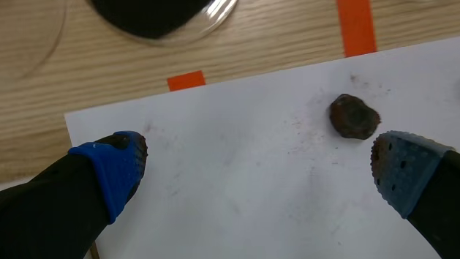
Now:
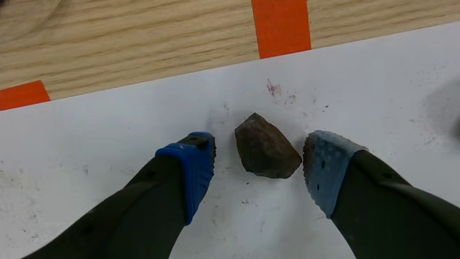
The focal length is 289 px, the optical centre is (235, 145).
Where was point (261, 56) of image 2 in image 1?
[346, 56]
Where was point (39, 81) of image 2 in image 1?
[200, 71]
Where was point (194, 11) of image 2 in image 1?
[305, 27]
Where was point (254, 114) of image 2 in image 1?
[342, 95]
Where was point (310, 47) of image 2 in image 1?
[376, 50]
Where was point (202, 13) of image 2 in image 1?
[309, 29]
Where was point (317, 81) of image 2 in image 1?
[382, 72]
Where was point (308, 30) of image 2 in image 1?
[375, 39]
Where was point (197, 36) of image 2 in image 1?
[306, 43]
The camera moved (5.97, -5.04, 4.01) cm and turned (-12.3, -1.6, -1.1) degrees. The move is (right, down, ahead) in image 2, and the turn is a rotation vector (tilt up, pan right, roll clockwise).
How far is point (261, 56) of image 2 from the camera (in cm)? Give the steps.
Same point in image 1: (346, 56)
Lens distortion: small
Corrected for the turn = (346, 56) rotated by (12.3, 1.6, 1.1) degrees = (369, -17)
Disparity in x = 369 − 261 = 108 px
Pixels from centre = 369 − 235 = 134 px
Depth = (focal length × move right − pixels from centre × move ahead) ÷ disparity = (289 × 5.97 − 134 × 4.01) ÷ 108 = (1725.33 − 537.34) ÷ 108 = 1187.99 ÷ 108 = 11.0 cm
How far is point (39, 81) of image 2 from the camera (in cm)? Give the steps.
Same point in image 1: (200, 71)
Lens distortion: small
Corrected for the turn = (200, 71) rotated by (12.3, 1.6, 1.1) degrees = (208, 0)
Disparity in x = 208 − 39 = 169 px
Pixels from centre = 208 − 235 = -27 px
Depth = (focal length × move right − pixels from centre × move ahead) ÷ disparity = (289 × 5.97 − (-27) × 4.01) ÷ 169 = (1725.33 − (-108.27)) ÷ 169 = 1833.6 ÷ 169 = 10.8 cm
